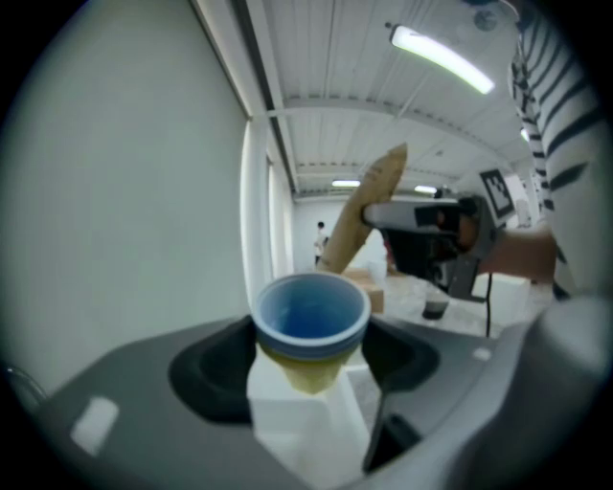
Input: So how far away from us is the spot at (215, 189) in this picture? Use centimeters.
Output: Maybe 78.2 centimeters.
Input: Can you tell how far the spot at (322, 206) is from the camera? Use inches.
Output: I'd estimate 163.8 inches.
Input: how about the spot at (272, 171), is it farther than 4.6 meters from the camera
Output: No.
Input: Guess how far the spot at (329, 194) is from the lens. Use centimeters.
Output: I'd estimate 405.5 centimeters.
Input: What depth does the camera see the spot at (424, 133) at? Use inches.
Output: Estimated at 64.0 inches.
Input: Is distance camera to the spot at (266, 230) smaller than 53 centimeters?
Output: No.
